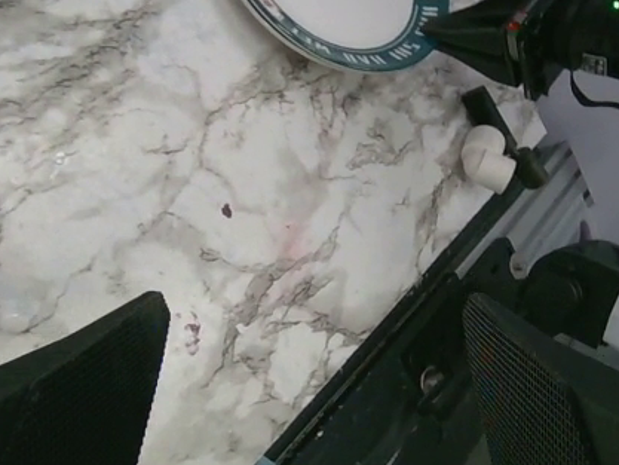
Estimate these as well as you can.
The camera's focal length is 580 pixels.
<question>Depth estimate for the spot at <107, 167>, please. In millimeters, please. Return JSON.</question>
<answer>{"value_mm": 338}</answer>
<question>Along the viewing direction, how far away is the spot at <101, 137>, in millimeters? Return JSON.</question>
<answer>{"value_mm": 339}</answer>
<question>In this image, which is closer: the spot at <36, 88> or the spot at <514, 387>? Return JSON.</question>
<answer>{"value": "spot at <514, 387>"}</answer>
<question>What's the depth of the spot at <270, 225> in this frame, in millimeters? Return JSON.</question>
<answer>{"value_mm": 404}</answer>
